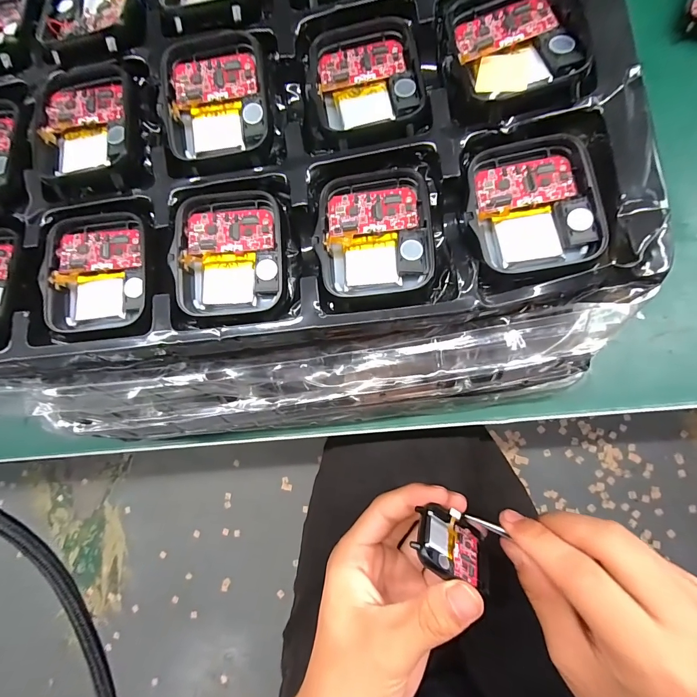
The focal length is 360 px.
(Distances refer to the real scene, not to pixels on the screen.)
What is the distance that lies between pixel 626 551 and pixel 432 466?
0.132 m

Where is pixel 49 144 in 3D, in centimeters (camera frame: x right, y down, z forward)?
(-11.2, -7.7, 13.6)

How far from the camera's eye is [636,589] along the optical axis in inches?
6.43

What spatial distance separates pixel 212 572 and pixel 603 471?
0.977m

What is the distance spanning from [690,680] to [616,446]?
86.6cm

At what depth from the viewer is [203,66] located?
0.429 ft

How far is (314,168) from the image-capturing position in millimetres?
123

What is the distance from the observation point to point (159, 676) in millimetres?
872

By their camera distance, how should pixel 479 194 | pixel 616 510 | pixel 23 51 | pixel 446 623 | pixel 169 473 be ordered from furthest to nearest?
pixel 169 473 > pixel 616 510 > pixel 446 623 > pixel 23 51 > pixel 479 194

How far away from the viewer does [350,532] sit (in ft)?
0.748

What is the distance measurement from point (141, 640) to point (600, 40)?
4.132 feet

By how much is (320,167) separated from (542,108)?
7.2cm

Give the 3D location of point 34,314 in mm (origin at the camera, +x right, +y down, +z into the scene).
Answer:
(-109, -12, 125)

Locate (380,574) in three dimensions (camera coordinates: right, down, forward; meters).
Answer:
(0.020, 0.142, 0.227)

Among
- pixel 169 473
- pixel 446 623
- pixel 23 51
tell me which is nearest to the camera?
pixel 23 51

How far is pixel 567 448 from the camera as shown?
858mm

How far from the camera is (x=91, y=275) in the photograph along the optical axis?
0.133 meters

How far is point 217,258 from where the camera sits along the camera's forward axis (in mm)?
126

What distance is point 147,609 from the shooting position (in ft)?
2.944

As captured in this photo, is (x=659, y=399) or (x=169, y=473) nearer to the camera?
(x=659, y=399)

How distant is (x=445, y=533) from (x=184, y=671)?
1.053 m

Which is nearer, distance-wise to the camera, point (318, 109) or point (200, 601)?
point (318, 109)

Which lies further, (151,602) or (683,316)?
(151,602)
